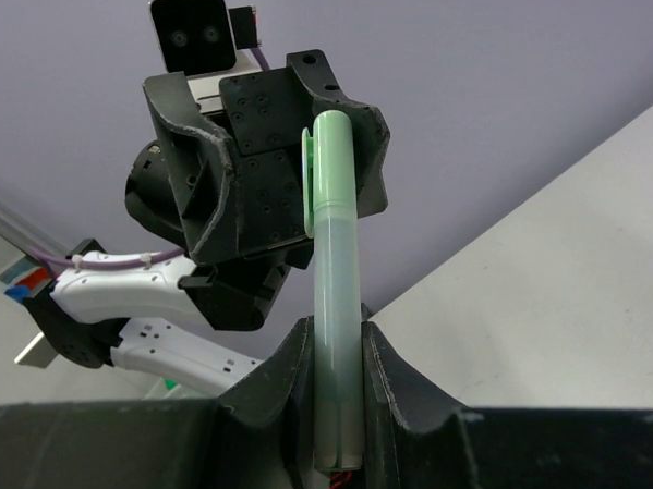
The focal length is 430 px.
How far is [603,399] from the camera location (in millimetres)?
382

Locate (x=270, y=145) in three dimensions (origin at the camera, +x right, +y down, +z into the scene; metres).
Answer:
(-0.029, -0.051, 0.224)

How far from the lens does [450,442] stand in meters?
0.03

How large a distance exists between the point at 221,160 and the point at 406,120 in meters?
0.57

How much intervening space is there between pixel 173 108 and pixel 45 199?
2.095 ft

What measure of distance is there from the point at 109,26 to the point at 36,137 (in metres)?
0.21

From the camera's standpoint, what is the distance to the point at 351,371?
0.380ft

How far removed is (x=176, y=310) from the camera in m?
0.38

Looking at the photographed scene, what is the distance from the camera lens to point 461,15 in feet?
1.95

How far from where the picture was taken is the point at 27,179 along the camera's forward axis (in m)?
0.69

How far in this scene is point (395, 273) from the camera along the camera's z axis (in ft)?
2.56

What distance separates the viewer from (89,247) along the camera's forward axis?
0.47m

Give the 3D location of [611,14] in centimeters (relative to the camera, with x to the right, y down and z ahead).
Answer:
(40.2, -32.5, 59.2)

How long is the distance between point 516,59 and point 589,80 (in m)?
0.12

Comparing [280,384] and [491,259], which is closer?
[280,384]

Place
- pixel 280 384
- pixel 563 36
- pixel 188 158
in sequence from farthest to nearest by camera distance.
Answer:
pixel 563 36
pixel 188 158
pixel 280 384

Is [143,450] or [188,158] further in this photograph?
[188,158]

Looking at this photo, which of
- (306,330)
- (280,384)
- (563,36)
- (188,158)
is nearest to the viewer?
(280,384)

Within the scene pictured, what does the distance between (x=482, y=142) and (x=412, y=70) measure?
15.9 centimetres

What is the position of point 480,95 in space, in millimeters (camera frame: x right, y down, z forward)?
(232, -225, 641)

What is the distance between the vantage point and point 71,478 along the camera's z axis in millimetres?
31

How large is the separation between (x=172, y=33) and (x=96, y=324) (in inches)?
13.47
